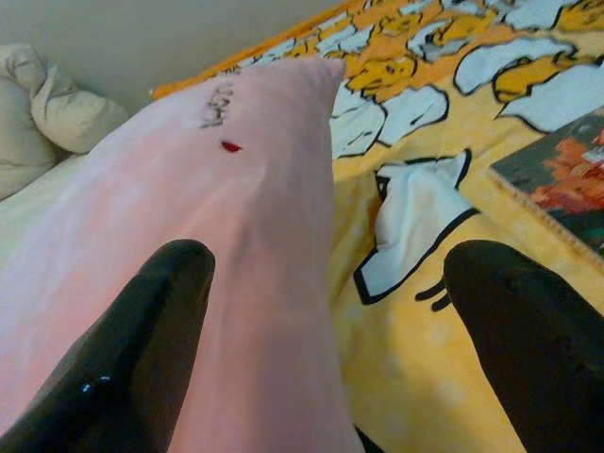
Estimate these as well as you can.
How far is pixel (x=487, y=285) from where the picture was taken? Reply in plain English. From the lens, pixel (x=487, y=285) is about 8.2 centimetres away.
Camera distance of pixel (x=321, y=190)? Reply in plain English. Measured from the camera, pixel (x=321, y=190) is 22.6 centimetres away.
From this vantage point, how far off is pixel (x=159, y=140)? Reply in plain English. Relative to the camera, pixel (x=159, y=140) sits at a depth of 20.5 centimetres.
If I'm looking through this camera, how far away is pixel (x=469, y=208)? Reply in plain English. In camera coordinates, pixel (x=469, y=208) has a depth of 23.2 centimetres.
Looking at this photo, is pixel (x=557, y=380) farther from the camera than pixel (x=289, y=227)? no
Could you estimate how far pixel (x=562, y=19) is from the camera? Reply in plain English. The z-distance from the camera to pixel (x=562, y=19) is 48.5 centimetres.
